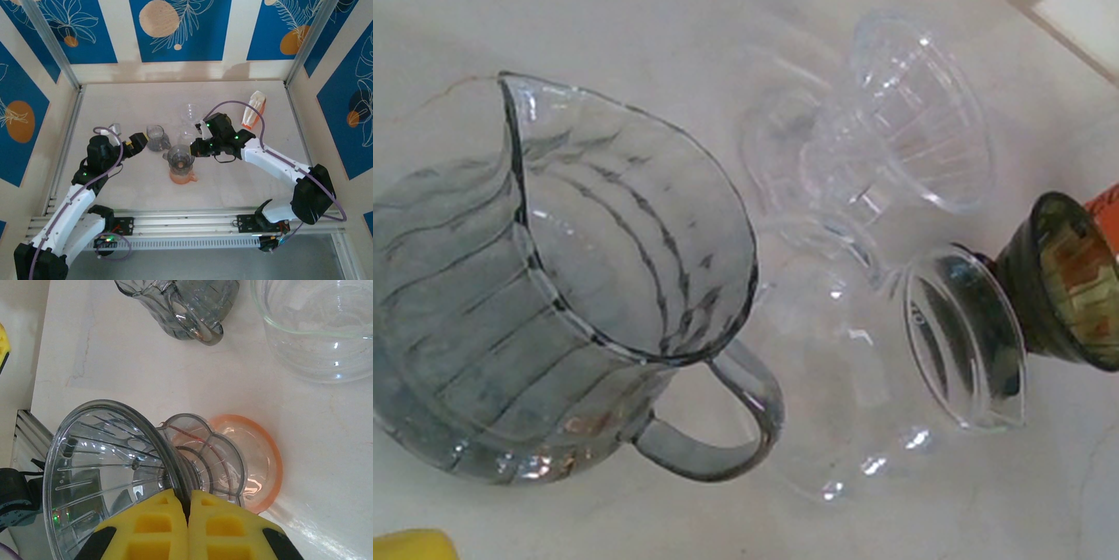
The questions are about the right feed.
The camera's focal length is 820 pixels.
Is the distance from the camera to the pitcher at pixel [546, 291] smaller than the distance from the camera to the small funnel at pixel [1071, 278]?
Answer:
yes
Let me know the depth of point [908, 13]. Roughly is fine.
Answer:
Estimated at 570 mm.
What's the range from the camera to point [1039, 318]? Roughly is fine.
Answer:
409 mm, roughly.
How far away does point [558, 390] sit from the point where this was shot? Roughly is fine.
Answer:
Roughly 229 mm.
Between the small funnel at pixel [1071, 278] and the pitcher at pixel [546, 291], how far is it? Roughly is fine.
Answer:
Just about 358 mm.
